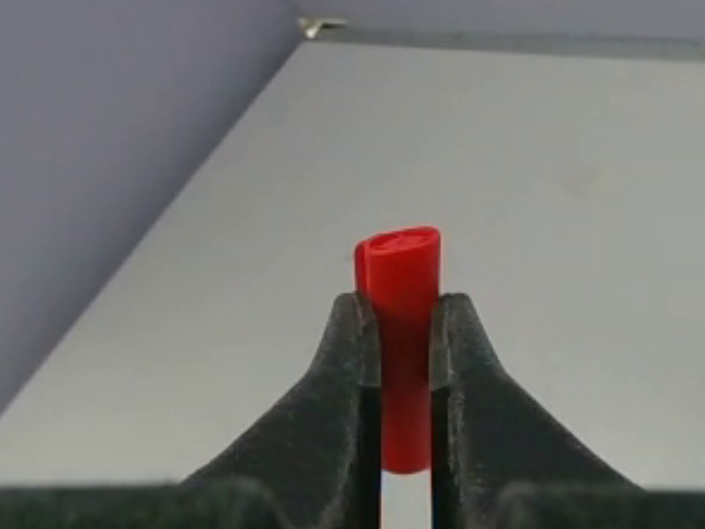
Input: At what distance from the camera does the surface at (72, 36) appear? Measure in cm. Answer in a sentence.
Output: The depth is 77.4 cm.
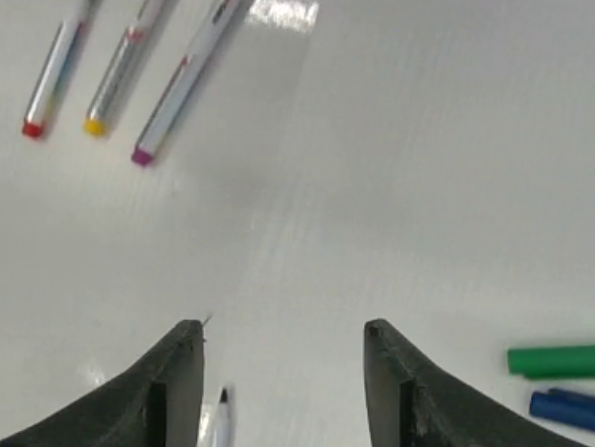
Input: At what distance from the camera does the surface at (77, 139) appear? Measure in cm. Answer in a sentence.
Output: The depth is 31.7 cm.
